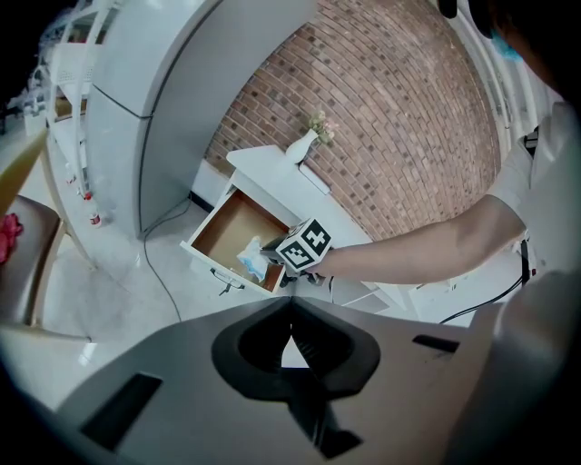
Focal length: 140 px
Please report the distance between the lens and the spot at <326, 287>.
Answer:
That's 1013 millimeters.
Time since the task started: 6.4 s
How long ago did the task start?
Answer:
6.4 s
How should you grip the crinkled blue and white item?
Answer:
Gently, without crushing it
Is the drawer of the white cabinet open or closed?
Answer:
Open
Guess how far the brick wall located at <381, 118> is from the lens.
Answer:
Looks like 656 millimeters.
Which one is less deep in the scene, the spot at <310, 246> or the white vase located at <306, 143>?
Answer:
Pretty sure it's the spot at <310, 246>.
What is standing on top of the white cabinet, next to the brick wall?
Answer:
A white vase with flowers
